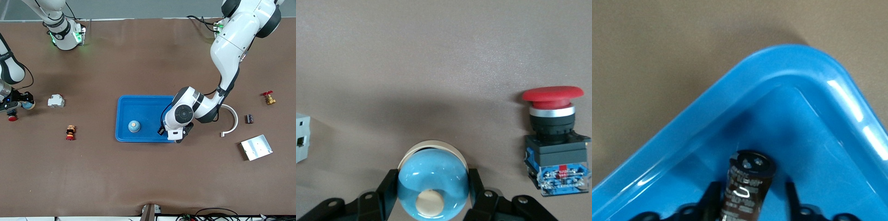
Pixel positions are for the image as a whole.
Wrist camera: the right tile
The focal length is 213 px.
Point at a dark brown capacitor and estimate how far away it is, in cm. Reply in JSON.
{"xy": [746, 200], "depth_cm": 12.5}
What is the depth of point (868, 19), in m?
0.115
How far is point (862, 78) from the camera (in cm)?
12.7
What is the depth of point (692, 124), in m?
0.106
